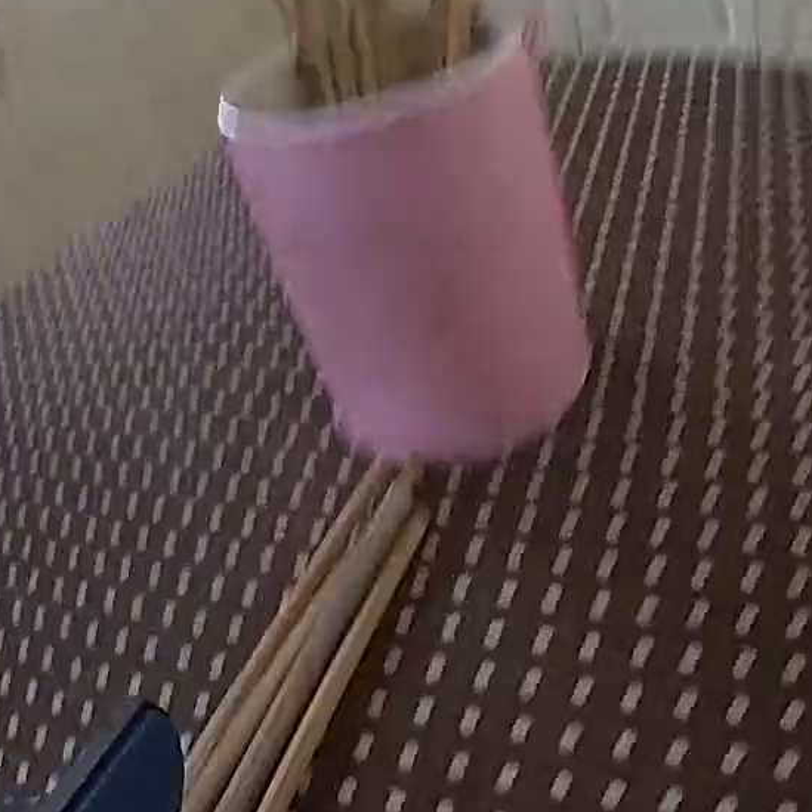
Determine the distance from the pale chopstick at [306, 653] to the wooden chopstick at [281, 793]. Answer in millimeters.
Best guess: 37 millimeters.
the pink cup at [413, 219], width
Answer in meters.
Something like 0.077 meters.
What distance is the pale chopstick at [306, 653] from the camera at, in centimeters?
Its depth is about 21.4 centimeters.
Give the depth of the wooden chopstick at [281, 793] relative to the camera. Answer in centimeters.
19.0 centimeters.
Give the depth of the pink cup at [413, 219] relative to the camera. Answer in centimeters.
Close to 20.5 centimeters.
